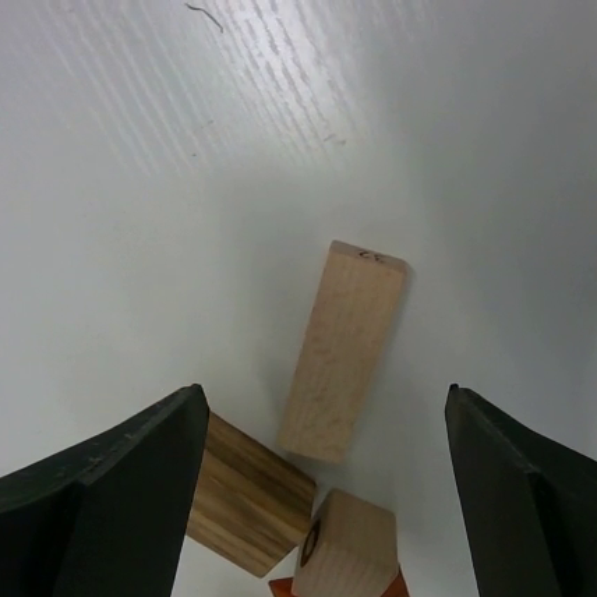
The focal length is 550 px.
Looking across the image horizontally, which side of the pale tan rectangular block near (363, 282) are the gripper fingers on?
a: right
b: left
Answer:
b
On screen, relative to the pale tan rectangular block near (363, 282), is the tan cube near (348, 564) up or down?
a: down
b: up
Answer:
a
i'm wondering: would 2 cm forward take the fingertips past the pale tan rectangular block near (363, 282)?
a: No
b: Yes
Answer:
a
